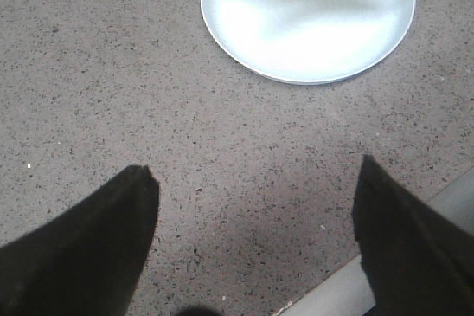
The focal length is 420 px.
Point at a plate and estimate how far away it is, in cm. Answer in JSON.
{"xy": [296, 32], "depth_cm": 36.6}
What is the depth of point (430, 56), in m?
0.354
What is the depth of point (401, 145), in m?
0.319
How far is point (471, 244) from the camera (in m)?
0.079
